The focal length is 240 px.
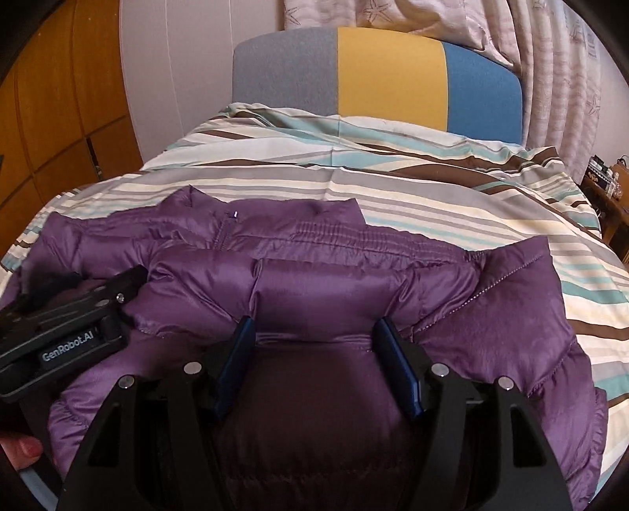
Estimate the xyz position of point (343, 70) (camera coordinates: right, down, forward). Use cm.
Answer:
(9.4, -62.7, 60.0)

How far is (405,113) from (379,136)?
15.0 centimetres

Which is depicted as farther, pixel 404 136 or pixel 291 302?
pixel 404 136

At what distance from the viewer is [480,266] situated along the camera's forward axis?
135 millimetres

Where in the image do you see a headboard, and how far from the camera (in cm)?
(390, 79), 59.4 cm

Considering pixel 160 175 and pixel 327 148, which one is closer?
pixel 160 175

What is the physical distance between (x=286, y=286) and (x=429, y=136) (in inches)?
30.80

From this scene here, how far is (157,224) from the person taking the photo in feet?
0.483

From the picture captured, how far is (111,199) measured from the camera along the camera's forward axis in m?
0.277

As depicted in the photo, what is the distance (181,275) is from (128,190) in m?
0.316

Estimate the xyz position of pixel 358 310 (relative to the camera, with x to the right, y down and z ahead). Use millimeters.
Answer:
(21, 23, 114)

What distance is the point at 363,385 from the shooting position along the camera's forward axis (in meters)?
0.088

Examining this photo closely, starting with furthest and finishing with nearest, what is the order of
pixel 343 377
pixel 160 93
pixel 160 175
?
pixel 160 93, pixel 160 175, pixel 343 377

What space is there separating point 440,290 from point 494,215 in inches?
7.27

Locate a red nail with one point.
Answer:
(23, 447)

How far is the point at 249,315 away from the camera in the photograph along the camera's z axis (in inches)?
4.52

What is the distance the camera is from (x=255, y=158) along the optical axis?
0.394m

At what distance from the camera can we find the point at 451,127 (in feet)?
2.108

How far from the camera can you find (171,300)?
107 millimetres
